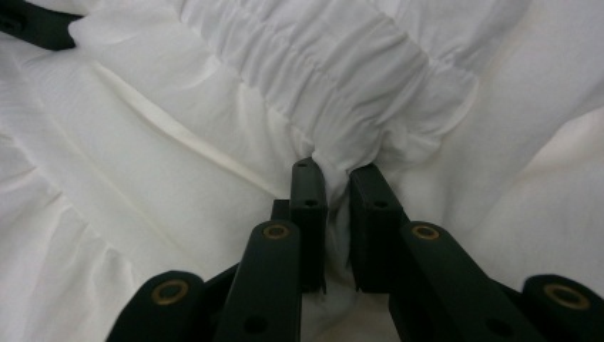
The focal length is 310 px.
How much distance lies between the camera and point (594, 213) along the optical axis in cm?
8.8

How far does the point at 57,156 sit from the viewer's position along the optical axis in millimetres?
142

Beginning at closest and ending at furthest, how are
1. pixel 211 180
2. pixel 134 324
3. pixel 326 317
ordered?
pixel 134 324 → pixel 326 317 → pixel 211 180

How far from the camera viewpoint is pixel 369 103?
0.349 feet

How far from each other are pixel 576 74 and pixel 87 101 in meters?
0.195

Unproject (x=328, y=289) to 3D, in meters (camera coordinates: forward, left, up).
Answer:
(0.089, -0.008, -0.034)

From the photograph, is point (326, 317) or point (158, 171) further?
point (158, 171)

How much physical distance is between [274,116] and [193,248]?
0.184 feet

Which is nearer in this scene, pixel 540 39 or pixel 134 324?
pixel 134 324

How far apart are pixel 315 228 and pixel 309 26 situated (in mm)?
82

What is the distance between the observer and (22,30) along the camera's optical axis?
6.44 inches

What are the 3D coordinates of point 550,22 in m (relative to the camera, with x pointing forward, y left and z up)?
(0.111, -0.090, 0.054)

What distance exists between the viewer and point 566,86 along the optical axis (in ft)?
0.325

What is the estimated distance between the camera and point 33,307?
0.371 feet

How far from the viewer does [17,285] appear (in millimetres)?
117

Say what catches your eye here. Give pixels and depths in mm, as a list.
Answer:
- white dress [143, 177]: 123 mm
- gathered waistband [342, 64]: 109 mm

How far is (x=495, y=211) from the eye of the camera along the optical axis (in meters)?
0.094
